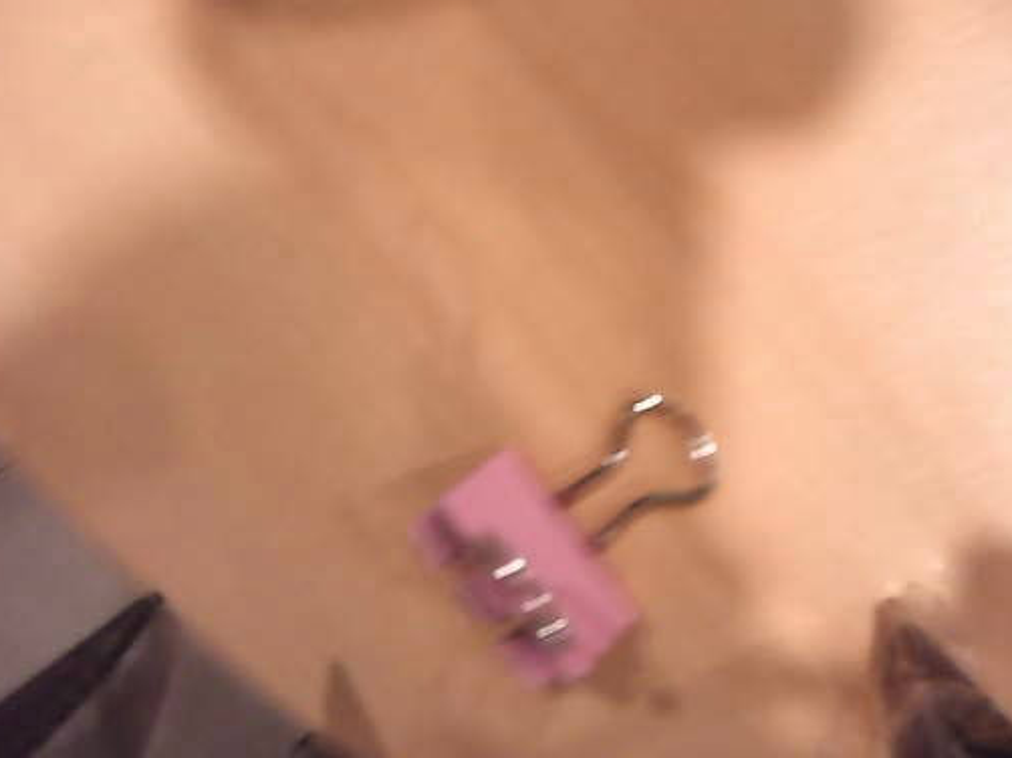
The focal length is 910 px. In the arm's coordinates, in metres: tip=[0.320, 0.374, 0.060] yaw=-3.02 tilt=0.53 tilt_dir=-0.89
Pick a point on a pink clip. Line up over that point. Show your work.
Pink clip: at (541, 577)
Going straight down, the gripper lands at: (584, 558)
Offset right in the image: about -0.005 m
Offset up in the image: about -0.003 m
Image right, in the arm's axes = (cos(yaw), sin(yaw)) = (cos(-3.02), sin(-3.02)) = (-0.993, -0.121)
Image up, in the arm's axes = (-sin(yaw), cos(yaw)) = (0.121, -0.993)
Move = offset right * image right + offset up * image up = -0.005 * (-0.993, -0.121) + (-0.003) * (0.121, -0.993) = (0.005, 0.004) m
Goal = tip + move = (0.320, 0.374) + (0.005, 0.004) = (0.325, 0.378) m
Distance to move = sqrt(0.005^2 + 0.004^2) = 0.006 m
Lined up to begin with (within 0.02 m)? 0.006 < 0.02, so yes
